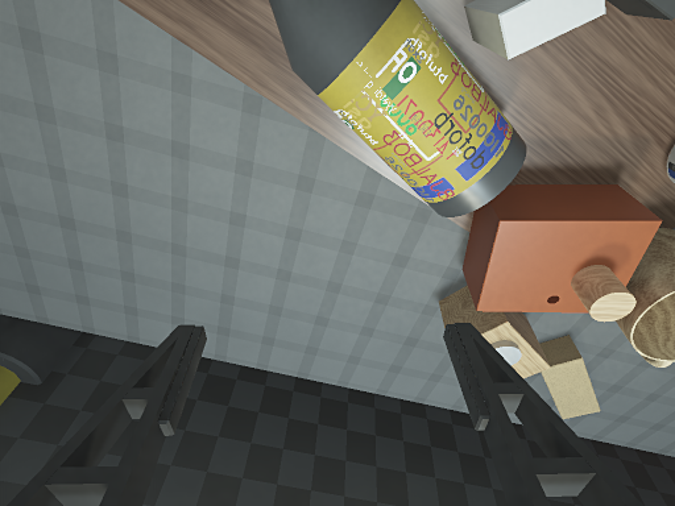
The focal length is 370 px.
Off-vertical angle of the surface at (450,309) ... 0°
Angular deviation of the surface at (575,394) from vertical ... 90°
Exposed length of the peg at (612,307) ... 2.7 cm
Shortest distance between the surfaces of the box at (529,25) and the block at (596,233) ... 9.5 cm
